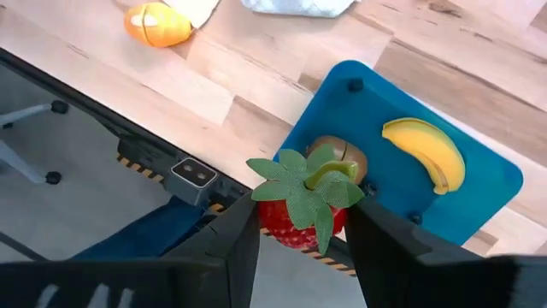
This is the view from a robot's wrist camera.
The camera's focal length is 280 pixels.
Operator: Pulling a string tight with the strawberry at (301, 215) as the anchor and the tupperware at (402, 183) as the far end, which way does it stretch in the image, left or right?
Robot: Right
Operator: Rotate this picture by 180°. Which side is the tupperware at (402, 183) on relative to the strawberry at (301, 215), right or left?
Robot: Left
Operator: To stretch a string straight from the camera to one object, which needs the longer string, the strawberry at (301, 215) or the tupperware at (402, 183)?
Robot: The tupperware
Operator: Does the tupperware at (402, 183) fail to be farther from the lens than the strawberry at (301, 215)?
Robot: No
